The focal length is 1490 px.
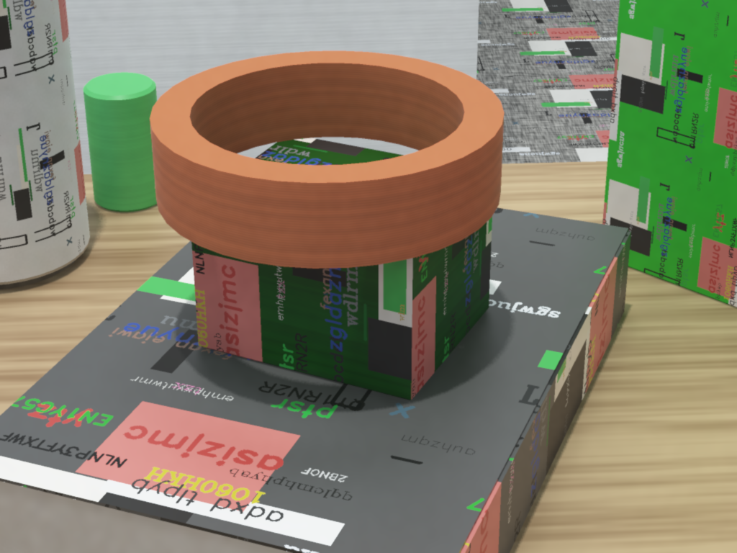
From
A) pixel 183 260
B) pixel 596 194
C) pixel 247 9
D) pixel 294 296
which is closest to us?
pixel 294 296

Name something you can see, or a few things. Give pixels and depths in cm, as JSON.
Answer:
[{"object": "cylinder", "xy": [121, 140], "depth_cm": 57.9}]

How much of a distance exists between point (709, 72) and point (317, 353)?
0.175 metres

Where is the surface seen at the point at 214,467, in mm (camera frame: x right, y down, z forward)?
(-40, 49, 385)

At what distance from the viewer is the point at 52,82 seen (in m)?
0.515

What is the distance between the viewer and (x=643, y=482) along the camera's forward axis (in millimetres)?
433

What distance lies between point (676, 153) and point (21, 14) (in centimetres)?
22.8

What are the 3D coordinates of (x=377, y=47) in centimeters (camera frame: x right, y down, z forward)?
(1.0, -25.3, 165.3)

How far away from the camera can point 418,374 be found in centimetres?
41.2

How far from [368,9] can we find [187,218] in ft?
4.166

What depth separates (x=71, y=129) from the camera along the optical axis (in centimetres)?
53.3

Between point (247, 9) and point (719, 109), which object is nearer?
point (719, 109)

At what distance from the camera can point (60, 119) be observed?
1.718ft

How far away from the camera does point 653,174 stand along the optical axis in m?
0.528

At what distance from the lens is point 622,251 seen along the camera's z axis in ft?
1.630

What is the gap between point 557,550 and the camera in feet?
1.331

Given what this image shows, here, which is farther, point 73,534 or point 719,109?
point 719,109

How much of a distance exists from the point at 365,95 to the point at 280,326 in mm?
79
